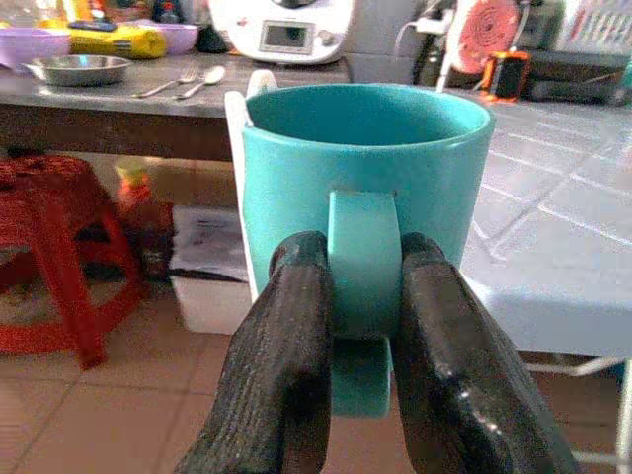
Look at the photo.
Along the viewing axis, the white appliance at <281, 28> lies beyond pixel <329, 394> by 849 millimetres.
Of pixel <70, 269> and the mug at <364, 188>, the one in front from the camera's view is the mug at <364, 188>.
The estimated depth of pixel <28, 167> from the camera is 956 millimetres.
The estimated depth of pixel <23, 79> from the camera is 679 millimetres.
